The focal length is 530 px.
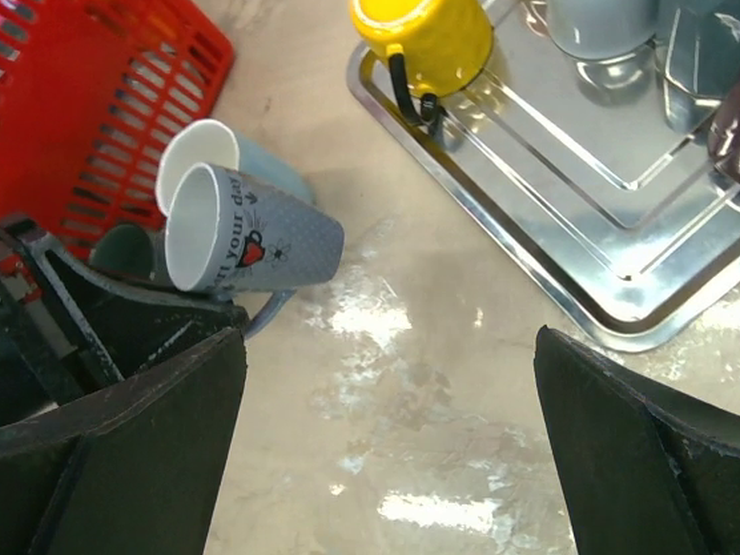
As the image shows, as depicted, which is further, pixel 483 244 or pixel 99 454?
pixel 483 244

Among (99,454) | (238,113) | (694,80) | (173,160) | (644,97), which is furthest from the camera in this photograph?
(238,113)

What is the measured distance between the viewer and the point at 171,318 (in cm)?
26.8

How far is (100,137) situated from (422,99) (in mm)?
279

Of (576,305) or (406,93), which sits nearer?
(576,305)

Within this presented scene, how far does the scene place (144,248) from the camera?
1.574ft

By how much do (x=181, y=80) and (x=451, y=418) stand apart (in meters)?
0.401

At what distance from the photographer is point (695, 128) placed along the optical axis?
1.091 feet

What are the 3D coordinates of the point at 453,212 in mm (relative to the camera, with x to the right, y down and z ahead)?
(65, -51, 405)

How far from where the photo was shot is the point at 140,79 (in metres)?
0.465

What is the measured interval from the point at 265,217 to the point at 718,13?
259 mm

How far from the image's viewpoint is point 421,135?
426 mm

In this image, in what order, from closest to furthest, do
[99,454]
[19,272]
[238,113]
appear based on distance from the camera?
[99,454] → [19,272] → [238,113]

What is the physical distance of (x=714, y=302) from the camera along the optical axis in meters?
0.303

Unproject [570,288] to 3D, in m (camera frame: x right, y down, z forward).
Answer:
(0.135, 0.007, 0.348)

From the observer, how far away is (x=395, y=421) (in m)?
0.397

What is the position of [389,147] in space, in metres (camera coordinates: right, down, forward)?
(0.017, -0.111, 0.444)

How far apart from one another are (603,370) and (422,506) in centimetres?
30.8

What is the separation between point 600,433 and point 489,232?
29.0cm

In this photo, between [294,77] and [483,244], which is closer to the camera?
[483,244]

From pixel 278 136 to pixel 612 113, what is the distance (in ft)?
0.976

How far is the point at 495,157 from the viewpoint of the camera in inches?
15.53

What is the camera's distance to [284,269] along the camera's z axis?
0.965ft
